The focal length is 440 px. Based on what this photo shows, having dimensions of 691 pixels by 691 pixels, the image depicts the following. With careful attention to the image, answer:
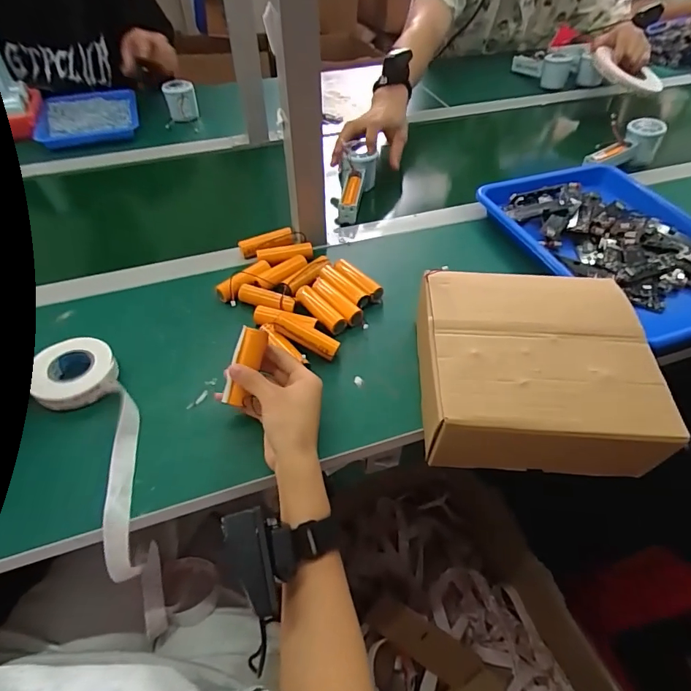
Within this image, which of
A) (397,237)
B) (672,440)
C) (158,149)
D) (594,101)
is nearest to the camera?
(672,440)

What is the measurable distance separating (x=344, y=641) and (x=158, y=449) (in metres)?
0.23

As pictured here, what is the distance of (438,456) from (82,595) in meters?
0.44

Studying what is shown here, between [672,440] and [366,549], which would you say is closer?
[672,440]

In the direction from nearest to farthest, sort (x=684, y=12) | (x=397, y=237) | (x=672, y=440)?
(x=672, y=440), (x=397, y=237), (x=684, y=12)

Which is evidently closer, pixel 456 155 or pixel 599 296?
pixel 599 296

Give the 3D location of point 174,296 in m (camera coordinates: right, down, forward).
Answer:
(-0.208, -0.059, 0.543)

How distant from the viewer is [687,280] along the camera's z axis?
21.65 inches

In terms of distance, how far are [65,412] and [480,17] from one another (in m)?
1.18

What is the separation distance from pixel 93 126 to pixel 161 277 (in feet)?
1.55

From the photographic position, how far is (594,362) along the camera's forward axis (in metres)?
0.38

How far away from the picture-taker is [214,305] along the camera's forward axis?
0.53 m

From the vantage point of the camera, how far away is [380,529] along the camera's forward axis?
845mm

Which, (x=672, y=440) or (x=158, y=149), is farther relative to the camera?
(x=158, y=149)

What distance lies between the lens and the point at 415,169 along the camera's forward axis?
4.108ft

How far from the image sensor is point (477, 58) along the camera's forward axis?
114.9cm

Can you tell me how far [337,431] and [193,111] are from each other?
76.1 centimetres

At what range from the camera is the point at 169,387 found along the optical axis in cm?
46.1

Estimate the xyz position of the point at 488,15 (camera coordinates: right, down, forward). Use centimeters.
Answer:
(33.0, -76.3, 102.6)

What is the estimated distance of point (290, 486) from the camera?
0.35 metres

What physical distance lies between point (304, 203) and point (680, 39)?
40.62 inches

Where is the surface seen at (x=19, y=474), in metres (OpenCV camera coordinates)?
(-0.292, 0.115, 0.397)

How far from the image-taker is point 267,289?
20.59 inches
